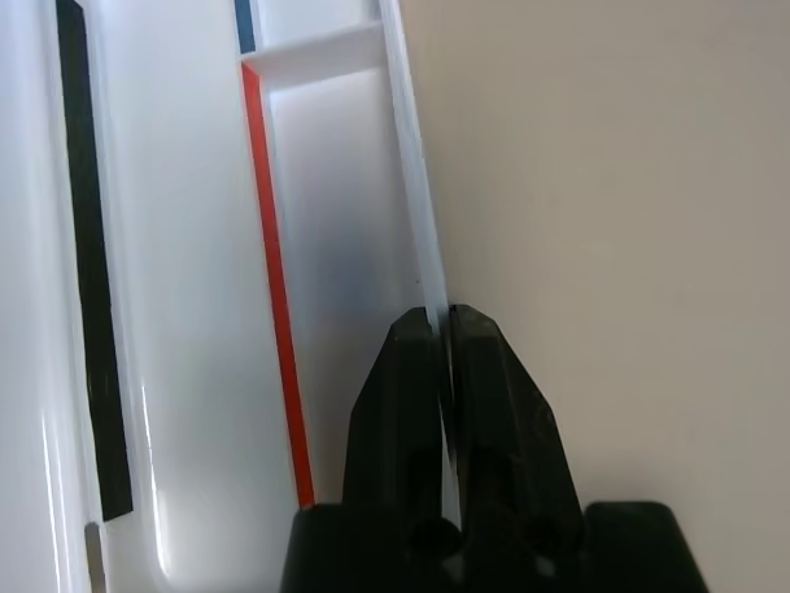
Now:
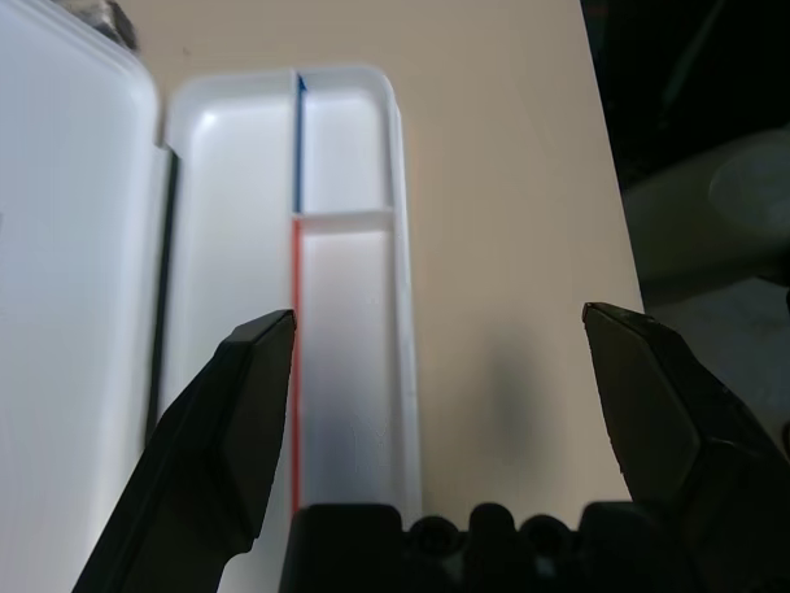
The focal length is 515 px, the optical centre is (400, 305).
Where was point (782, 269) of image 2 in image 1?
out of view
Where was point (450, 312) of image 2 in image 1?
out of view
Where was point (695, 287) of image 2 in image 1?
out of view
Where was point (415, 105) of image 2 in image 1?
out of view
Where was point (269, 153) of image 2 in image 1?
out of view
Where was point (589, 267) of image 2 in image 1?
out of view
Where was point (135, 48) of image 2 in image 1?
out of view
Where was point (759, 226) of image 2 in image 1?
out of view
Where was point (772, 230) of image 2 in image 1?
out of view
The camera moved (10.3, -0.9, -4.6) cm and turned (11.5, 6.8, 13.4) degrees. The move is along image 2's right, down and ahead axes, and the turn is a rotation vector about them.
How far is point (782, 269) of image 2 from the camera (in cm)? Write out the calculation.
In image 1: out of view, so can't triangulate
Depth ≈ 32.4 cm
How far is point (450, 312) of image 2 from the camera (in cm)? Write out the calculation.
In image 1: out of view, so can't triangulate
Depth ≈ 17.8 cm
